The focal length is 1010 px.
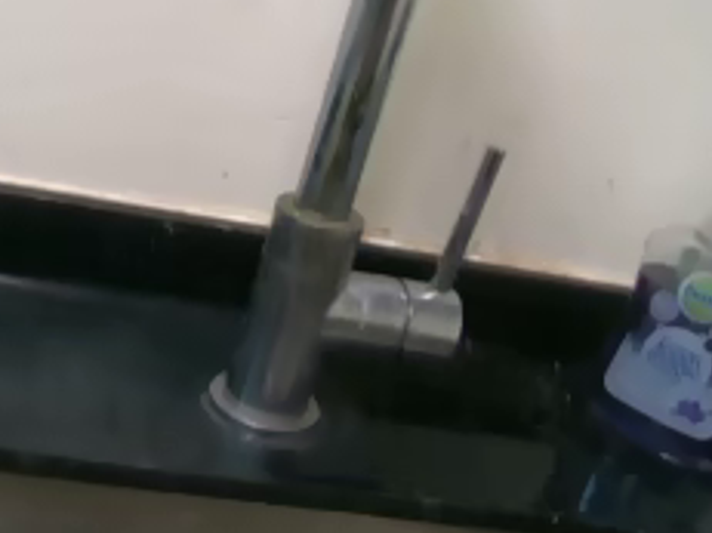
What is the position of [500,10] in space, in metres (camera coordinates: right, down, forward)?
(0.063, -0.116, 0.484)

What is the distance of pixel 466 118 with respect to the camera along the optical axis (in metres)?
0.503

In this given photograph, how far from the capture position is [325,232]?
38.6 centimetres

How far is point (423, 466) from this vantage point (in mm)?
420

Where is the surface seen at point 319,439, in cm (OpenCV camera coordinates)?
(-1.6, 7.1, 41.6)

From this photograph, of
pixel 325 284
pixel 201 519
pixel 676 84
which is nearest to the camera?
pixel 201 519

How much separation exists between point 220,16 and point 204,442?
191 mm

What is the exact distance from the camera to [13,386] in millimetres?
386

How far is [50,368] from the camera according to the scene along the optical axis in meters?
0.405

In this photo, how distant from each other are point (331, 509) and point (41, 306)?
0.173 meters

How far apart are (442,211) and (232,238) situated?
108 mm

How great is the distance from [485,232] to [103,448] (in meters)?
0.243

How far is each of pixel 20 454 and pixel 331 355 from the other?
0.166 m

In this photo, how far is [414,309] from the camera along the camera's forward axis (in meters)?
0.413

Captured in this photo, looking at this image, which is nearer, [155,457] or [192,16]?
[155,457]

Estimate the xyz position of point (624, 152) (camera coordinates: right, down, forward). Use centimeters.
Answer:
(12.8, -5.6, 53.1)

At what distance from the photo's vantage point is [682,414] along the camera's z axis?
483 mm

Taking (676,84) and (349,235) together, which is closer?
(349,235)

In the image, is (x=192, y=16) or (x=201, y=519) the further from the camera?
(x=192, y=16)

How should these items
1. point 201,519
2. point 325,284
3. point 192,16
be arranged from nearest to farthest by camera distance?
point 201,519 → point 325,284 → point 192,16

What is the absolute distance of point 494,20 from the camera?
0.485 meters

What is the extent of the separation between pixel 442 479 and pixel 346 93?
0.521 feet

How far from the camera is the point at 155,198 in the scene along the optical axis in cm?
48.1
